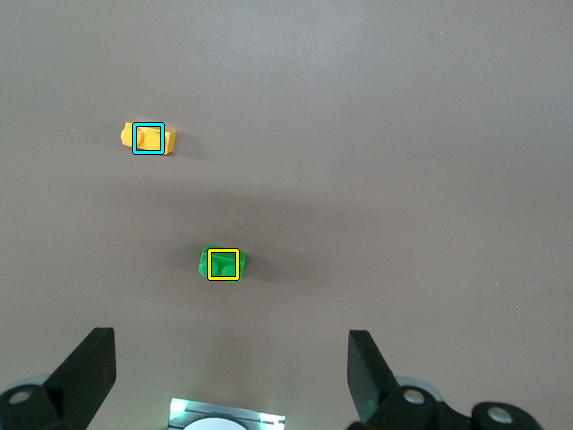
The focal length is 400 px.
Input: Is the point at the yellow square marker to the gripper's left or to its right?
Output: Left
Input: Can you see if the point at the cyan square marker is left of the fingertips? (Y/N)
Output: Y
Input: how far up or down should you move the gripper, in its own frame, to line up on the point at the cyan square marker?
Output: Up 98 mm
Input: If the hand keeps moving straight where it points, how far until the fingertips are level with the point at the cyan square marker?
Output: 372 mm
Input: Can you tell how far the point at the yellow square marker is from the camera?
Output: 565 mm
